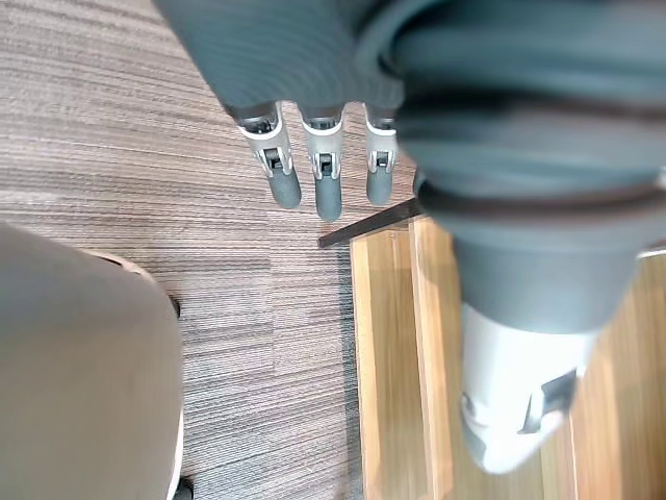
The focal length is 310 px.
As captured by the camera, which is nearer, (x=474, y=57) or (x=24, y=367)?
(x=474, y=57)

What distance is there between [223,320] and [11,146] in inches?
15.02

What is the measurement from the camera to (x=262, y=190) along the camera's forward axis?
23.50 inches

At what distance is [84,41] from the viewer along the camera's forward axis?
1.566 ft

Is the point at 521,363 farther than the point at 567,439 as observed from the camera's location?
No

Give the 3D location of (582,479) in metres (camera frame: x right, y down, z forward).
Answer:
(0.189, 0.175, 0.248)

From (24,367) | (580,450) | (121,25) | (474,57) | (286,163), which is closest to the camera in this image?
(474,57)

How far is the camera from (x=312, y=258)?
0.64 meters

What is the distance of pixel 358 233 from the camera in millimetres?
505

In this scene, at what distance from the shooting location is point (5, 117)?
1.404 feet

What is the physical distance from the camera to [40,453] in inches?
4.10

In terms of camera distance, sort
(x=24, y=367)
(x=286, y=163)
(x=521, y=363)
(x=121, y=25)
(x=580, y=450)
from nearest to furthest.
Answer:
(x=521, y=363) → (x=24, y=367) → (x=286, y=163) → (x=580, y=450) → (x=121, y=25)

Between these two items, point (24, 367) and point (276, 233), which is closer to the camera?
point (24, 367)

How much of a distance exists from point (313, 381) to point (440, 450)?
0.971 ft

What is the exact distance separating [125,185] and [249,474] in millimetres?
524

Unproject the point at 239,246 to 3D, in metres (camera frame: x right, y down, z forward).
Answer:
(-0.187, -0.023, 0.570)

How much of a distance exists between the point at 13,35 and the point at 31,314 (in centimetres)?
58.6

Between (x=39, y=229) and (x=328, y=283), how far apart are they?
1.506ft

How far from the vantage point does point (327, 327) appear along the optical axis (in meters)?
0.64

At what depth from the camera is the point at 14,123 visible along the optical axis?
43.2 centimetres

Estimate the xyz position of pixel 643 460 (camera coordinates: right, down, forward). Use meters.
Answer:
(0.267, 0.180, 0.275)

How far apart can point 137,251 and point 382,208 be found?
19.15 inches

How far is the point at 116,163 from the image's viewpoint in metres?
0.49
